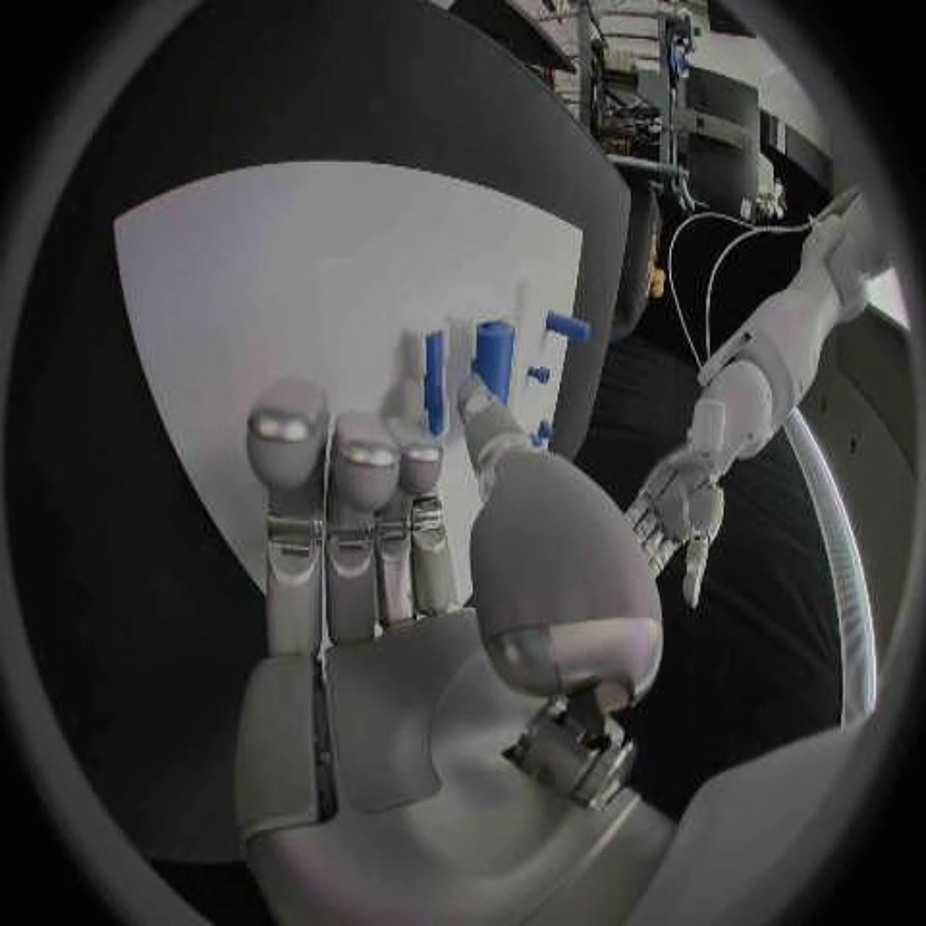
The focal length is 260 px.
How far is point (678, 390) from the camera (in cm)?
157.6
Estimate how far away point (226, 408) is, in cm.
7.6
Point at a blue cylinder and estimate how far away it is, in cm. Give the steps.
Pixel: (492, 361)
Edge pixels: (475, 358), (512, 363)
Span in the image = √((512 − 475)² + (363 − 358)²) = 37 px
True span ≈ 2.3 cm
Distance from the camera = focal length × true span ÷ span in the image = 260 × 2.3 ÷ 37 = 16.2 cm
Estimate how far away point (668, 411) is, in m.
1.407
